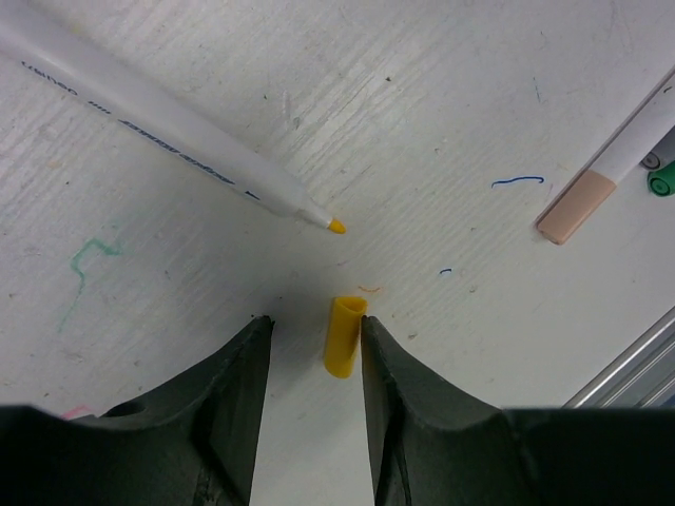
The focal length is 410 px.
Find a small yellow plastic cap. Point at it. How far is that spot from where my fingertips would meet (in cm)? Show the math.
Where the fingertips would meet: pixel (321, 324), depth ≈ 14.8 cm
Small yellow plastic cap: pixel (348, 310), depth ≈ 14.9 cm
Forward = object depth - fingertip depth = 14.9 - 14.8 = 0.1 cm
Right of the fingertips ≈ 1.0 cm
Down from the fingertips ≈ -0.5 cm
Distance = √(forward² + right² + down²) = √(0.1² + 1.0² + (-0.5)²) = 1.1 cm
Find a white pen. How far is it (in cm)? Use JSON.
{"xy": [45, 47], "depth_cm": 9.6}
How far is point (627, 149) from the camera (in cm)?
16.0
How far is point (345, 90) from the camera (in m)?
0.126
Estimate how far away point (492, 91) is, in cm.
14.1
